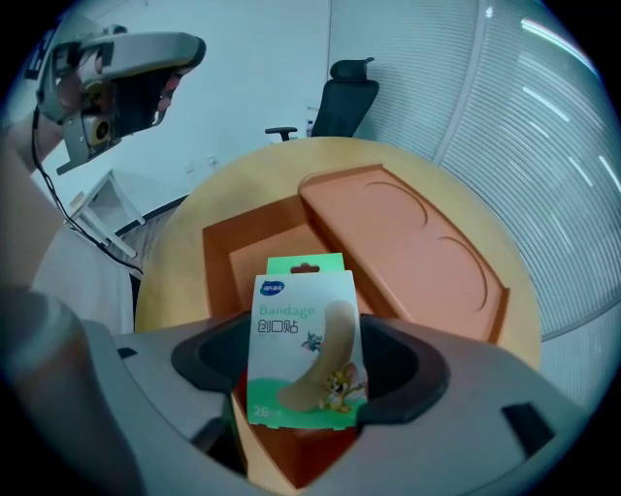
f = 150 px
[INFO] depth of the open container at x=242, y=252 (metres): 0.185
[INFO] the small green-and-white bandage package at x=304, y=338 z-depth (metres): 0.073
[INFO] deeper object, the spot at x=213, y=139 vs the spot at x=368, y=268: spot at x=213, y=139
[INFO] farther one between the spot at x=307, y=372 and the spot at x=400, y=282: spot at x=400, y=282
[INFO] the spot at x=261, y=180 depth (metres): 0.295
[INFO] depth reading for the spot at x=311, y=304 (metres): 0.084
